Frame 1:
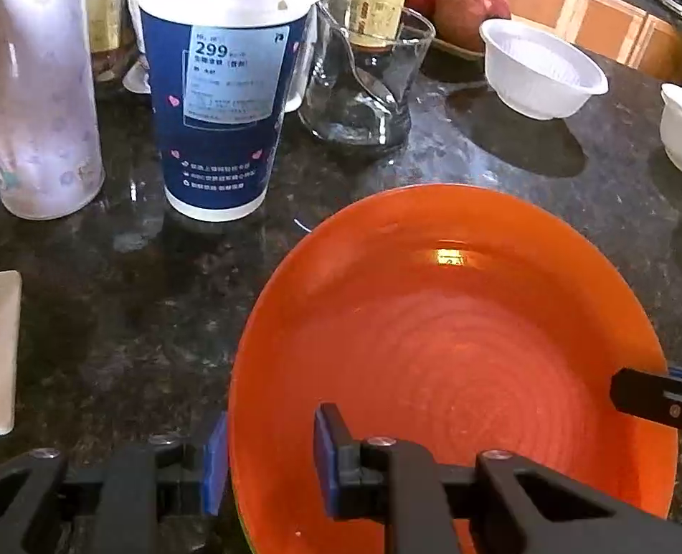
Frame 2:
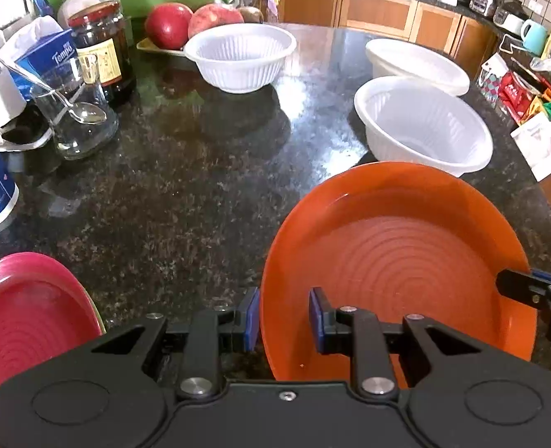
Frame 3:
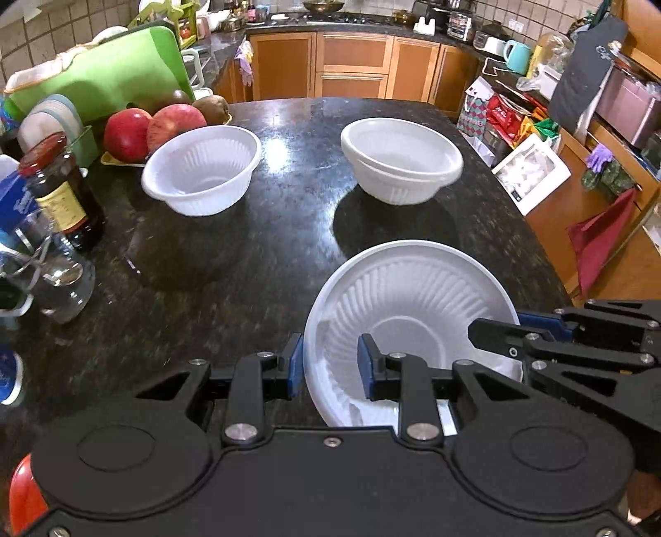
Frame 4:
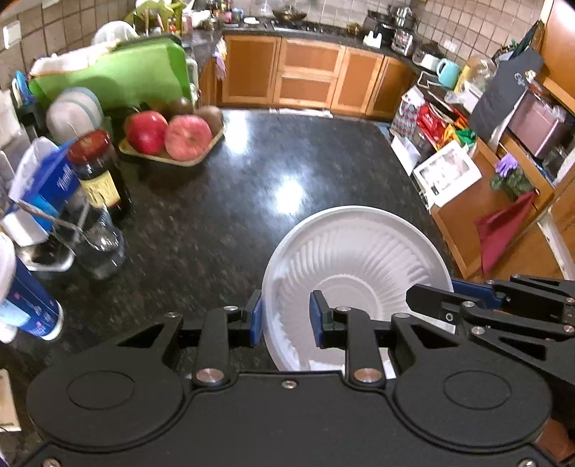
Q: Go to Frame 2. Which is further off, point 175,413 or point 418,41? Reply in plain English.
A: Point 418,41 lies farther out.
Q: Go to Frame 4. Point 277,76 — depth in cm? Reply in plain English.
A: That's 223.2 cm.
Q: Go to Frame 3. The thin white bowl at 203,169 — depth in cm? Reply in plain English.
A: 33.2 cm, roughly.
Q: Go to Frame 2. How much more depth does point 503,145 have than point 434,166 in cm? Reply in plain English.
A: The gap is 12.0 cm.
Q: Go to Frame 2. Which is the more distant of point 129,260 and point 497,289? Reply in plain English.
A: Point 129,260 is the farther one.
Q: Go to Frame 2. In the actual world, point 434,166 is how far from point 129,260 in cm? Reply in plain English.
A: Around 23.6 cm.
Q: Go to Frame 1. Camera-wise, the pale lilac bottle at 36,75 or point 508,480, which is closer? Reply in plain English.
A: Going with point 508,480.
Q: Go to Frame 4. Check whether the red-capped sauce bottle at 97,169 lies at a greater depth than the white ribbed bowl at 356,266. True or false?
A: True.
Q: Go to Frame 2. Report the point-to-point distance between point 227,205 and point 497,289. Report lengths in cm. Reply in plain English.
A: They're about 21.4 cm apart.
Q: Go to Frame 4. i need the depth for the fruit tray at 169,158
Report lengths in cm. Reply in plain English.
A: Roughly 42.4 cm from the viewpoint.
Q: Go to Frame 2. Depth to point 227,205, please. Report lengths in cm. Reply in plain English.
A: Estimated at 24.5 cm.
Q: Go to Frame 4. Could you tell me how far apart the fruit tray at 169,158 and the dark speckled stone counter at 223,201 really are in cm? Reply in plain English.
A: 14.1 cm
